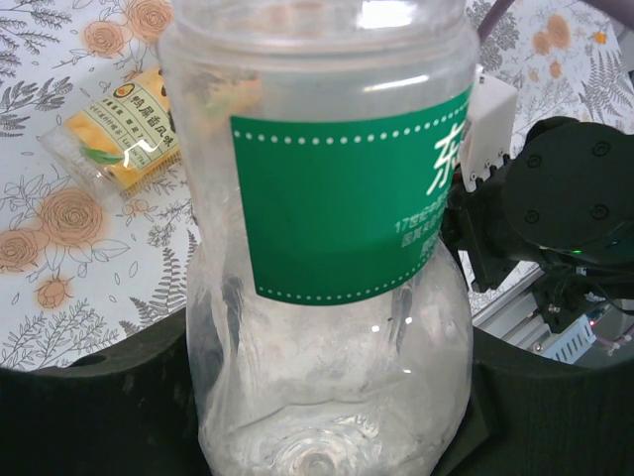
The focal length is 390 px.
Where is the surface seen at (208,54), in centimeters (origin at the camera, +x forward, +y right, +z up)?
(6.5, -1.8, 3.1)

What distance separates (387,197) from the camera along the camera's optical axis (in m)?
0.071

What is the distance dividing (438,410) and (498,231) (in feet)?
0.672

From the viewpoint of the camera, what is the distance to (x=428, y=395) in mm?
82

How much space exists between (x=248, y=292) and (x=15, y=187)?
0.278 metres

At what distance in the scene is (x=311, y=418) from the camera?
0.086m

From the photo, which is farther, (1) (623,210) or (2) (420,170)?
(1) (623,210)

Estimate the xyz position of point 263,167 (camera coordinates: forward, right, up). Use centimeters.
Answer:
(6.7, -0.9, 1.2)

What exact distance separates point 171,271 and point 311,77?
10.93 inches

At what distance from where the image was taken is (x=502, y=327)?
0.443 m

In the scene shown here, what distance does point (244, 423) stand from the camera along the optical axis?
8.9 centimetres

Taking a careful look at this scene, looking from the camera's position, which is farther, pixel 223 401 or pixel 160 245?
pixel 160 245

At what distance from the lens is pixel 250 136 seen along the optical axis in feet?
0.214

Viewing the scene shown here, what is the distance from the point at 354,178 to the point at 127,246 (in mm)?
277

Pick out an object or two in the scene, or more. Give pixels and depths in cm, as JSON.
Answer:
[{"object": "green-labelled bottle", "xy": [337, 219], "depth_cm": 7.1}]

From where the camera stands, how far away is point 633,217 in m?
0.152

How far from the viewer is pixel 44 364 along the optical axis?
10.73 inches
